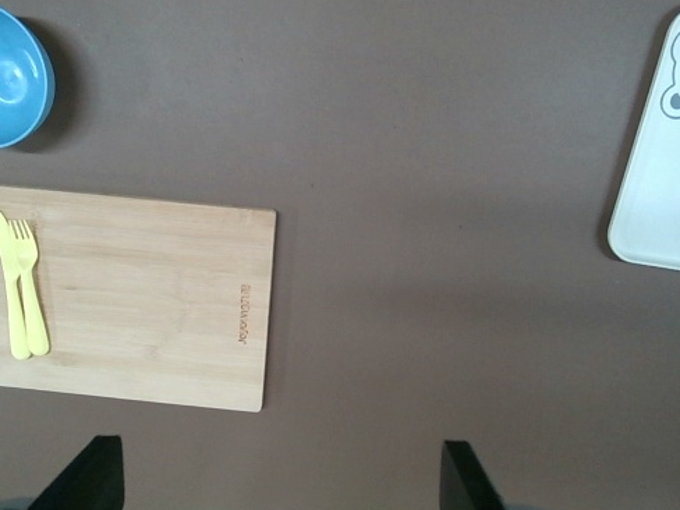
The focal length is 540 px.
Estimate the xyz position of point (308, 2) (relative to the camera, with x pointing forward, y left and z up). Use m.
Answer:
(0.542, 0.032, 0.253)

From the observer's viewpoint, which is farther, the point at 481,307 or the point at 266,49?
the point at 481,307

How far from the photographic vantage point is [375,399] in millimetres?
641

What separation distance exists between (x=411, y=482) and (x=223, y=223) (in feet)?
1.291

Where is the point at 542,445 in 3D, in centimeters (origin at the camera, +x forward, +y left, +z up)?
(65.9, -24.6, -23.1)

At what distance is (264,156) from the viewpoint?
0.575m

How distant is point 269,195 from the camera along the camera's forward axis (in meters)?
0.584

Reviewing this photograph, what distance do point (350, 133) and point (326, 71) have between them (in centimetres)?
6.6

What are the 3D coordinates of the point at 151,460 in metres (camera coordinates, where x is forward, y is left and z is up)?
(0.653, 0.235, -0.255)

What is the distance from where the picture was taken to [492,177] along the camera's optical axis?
1.926ft

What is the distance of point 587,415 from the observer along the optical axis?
65.1 cm

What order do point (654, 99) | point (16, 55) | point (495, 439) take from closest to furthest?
1. point (16, 55)
2. point (654, 99)
3. point (495, 439)

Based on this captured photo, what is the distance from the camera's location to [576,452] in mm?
662

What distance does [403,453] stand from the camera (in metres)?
0.659

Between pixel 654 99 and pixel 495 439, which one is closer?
pixel 654 99

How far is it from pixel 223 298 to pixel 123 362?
14.5cm

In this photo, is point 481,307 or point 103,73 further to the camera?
point 481,307

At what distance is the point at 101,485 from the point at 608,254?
59.8cm

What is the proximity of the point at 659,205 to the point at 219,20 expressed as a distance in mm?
503

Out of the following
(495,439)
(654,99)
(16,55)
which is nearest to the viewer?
(16,55)

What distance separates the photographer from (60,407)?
63.4cm

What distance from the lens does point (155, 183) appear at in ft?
1.896

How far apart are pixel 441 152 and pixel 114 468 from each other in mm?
497
